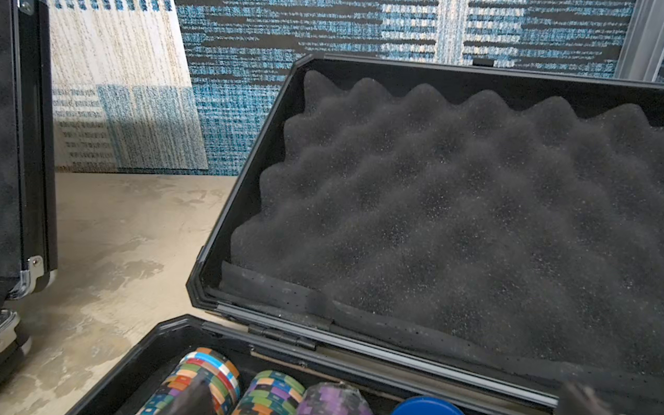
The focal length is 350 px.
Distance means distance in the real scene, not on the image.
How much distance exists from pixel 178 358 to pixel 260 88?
34.9 centimetres

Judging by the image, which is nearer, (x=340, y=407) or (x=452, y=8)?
(x=340, y=407)

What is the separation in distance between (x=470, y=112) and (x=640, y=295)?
0.163 meters

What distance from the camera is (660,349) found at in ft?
0.547

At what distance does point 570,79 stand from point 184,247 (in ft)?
1.234

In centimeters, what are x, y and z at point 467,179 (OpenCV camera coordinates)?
(10.1, -2.0, 24.9)

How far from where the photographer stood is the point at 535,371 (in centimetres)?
17.7

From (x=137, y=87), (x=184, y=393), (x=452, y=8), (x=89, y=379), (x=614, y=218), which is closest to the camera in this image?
(x=184, y=393)

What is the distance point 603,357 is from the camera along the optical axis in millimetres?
174

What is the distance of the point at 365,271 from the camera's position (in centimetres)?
23.7

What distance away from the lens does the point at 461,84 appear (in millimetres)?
273

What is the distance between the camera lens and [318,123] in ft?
0.988

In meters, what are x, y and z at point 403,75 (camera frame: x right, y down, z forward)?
(0.061, -0.103, 0.290)

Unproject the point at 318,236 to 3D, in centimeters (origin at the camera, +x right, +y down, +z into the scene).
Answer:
(-0.8, 1.9, 25.7)

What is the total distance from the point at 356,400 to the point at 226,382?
0.080m

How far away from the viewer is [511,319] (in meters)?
0.197

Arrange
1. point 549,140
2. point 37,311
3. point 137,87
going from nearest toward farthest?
point 549,140
point 37,311
point 137,87

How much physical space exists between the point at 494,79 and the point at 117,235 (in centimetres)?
39.5

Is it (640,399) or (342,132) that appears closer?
(640,399)

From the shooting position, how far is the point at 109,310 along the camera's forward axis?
320 mm

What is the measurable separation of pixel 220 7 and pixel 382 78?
0.879 feet

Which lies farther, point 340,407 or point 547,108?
point 547,108

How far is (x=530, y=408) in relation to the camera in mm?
169
